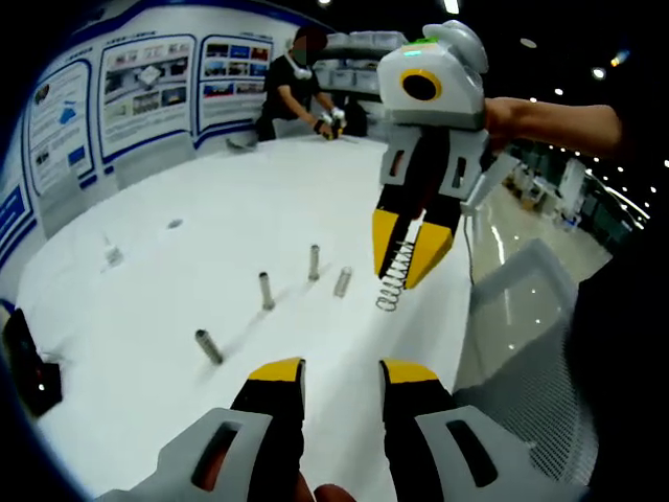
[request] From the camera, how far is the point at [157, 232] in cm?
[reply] 37.3 centimetres
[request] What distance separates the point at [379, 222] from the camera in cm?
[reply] 15.4 centimetres
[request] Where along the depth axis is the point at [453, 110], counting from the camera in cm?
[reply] 11.2 centimetres
